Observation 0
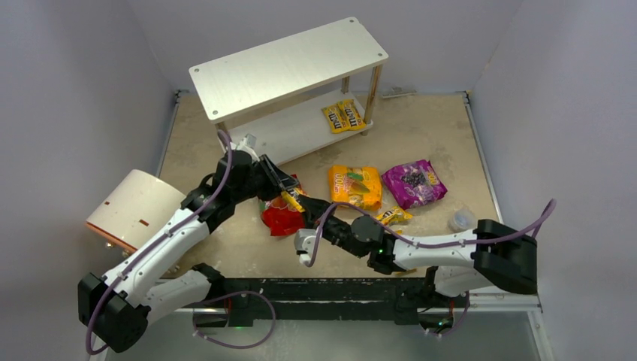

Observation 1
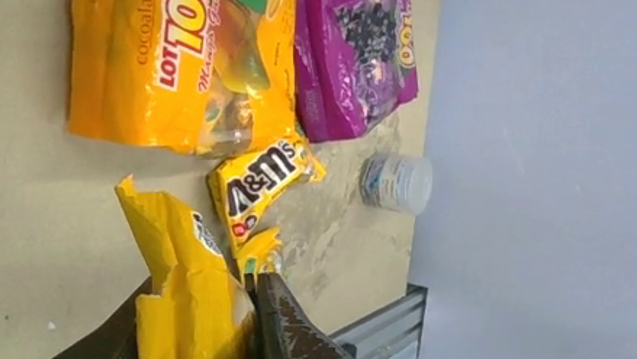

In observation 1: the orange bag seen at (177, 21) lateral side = Left
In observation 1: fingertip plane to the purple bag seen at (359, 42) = 33.9 centimetres
